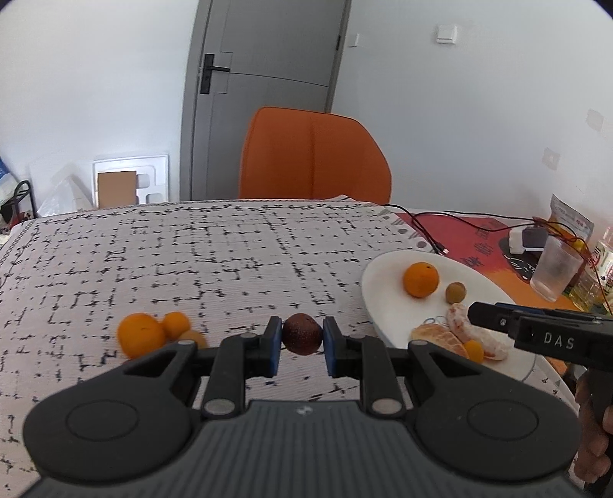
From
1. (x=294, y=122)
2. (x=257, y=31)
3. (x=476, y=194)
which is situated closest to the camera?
(x=294, y=122)

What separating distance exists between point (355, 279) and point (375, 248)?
0.092 m

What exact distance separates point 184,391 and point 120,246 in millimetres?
305

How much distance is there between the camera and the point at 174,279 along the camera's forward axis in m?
0.267

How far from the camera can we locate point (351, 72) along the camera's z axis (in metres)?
1.370

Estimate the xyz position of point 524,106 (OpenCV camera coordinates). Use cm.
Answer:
(67.1, -45.4, 58.0)

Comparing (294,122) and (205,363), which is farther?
(294,122)

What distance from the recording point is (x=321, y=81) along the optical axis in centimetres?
149.7

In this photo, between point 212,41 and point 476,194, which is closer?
point 476,194

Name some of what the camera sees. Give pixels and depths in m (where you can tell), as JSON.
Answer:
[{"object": "small dark red fruit", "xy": [302, 337], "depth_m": 0.131}, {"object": "white plate", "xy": [383, 268], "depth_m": 0.301}, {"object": "black cable", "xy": [438, 246]}, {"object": "clear cup", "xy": [556, 268]}, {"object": "orange chair", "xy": [314, 157], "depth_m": 0.778}]

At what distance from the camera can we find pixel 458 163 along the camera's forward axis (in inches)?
34.61

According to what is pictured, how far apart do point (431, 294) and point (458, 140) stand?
818 mm

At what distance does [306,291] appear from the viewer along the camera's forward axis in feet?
0.966

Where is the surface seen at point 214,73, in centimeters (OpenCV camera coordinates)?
(-48.1, -97.8, 125.1)

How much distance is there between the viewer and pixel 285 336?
13.3 cm

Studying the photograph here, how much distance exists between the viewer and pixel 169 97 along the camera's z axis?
48.53 inches

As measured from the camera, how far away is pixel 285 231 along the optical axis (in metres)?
0.389

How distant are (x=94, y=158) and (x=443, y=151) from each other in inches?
68.08
